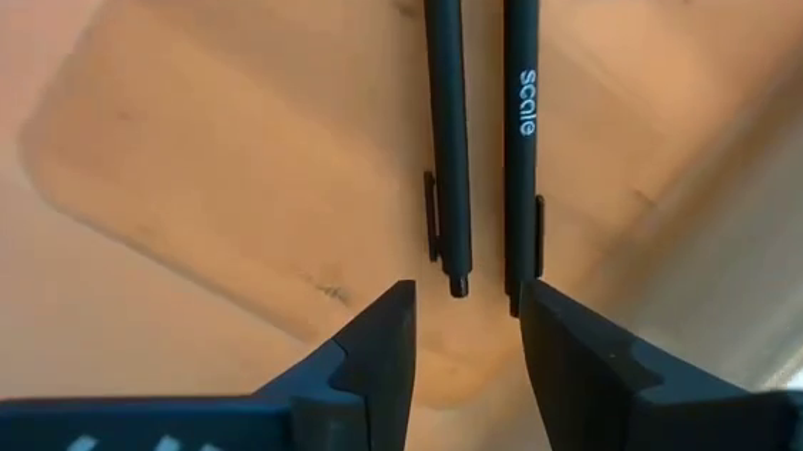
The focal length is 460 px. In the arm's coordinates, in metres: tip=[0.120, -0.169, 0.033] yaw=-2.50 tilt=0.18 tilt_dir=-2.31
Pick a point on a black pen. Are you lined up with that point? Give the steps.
Black pen: at (448, 183)
Spot straight below the gripper: (440, 234)
Gap right in the picture ≈ 0.002 m
Gap up in the picture ≈ 0.017 m
Picture right, in the arm's axes = (cos(yaw), sin(yaw)) = (cos(-2.50), sin(-2.50)) = (-0.801, -0.598)
Picture up, in the arm's axes = (-sin(yaw), cos(yaw)) = (0.598, -0.801)
Move = gap right × picture right + gap up × picture up = 0.002 × (-0.801, -0.598) + 0.017 × (0.598, -0.801) = (0.009, -0.015) m
Target = tip + move = (0.120, -0.169) + (0.009, -0.015) = (0.129, -0.184) m
Distance to move = √(0.009² + (-0.015)²) = 0.017 m
Lined up (within 0.02 m)? 0.017 < 0.02, so yes
